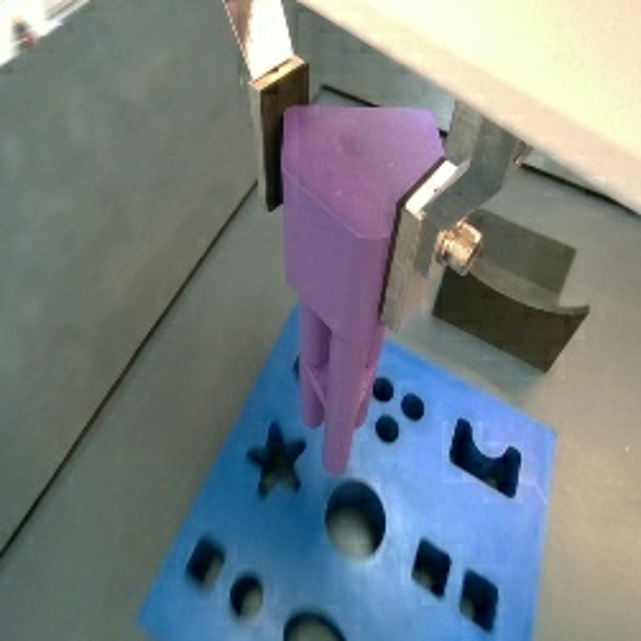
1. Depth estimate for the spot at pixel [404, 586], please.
26.2 cm.
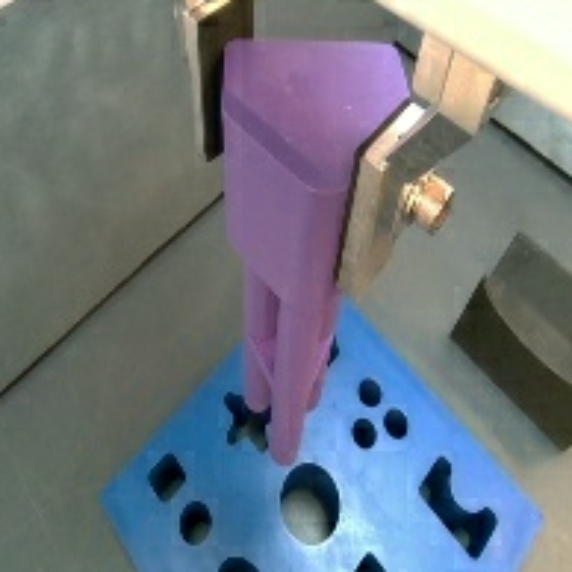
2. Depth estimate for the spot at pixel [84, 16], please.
39.7 cm.
